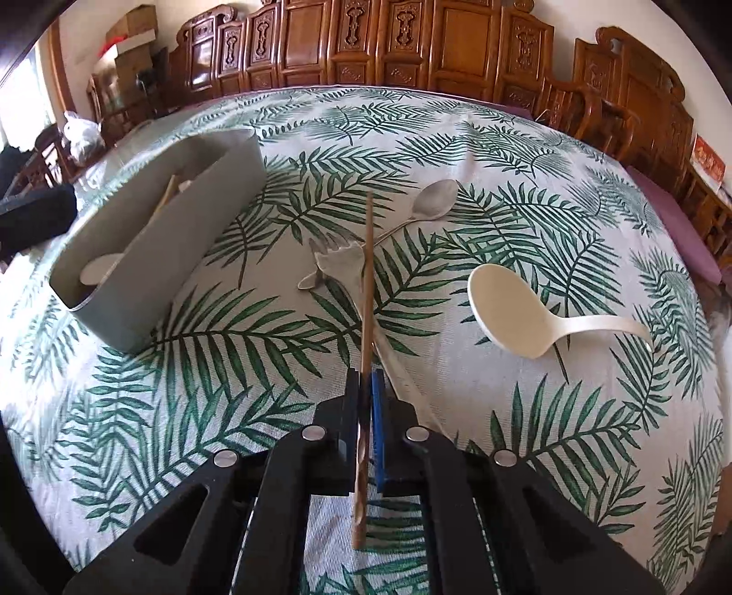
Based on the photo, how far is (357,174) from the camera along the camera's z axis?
0.232 m

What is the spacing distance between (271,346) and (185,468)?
82 millimetres

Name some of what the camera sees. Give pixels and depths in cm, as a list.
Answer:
- metal fork (341, 261): 15.2 cm
- tray (182, 238): 15.6 cm
- metal spoon (433, 198): 19.9 cm
- white ladle (508, 315): 12.7 cm
- wooden chopstick (366, 274): 15.8 cm

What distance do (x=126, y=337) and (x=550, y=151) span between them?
20.54 inches

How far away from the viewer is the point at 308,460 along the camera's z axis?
6.9 cm

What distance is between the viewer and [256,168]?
8.16 inches

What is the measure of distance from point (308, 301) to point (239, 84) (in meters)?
1.577

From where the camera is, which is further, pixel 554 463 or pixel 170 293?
pixel 170 293

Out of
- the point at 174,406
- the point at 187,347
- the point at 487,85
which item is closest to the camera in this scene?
the point at 174,406

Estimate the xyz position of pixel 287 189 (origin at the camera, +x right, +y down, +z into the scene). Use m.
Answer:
(-0.067, -0.104, 0.224)

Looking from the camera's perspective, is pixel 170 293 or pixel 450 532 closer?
pixel 450 532

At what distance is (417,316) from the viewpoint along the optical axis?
0.151 metres

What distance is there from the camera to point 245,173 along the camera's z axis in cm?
19.7

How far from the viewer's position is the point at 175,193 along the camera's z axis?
221 mm

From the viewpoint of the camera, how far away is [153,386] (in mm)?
127

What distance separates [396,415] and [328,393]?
0.153 ft

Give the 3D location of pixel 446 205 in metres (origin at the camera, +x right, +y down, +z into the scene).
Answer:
(0.061, -0.077, 0.194)

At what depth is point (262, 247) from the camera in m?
0.184
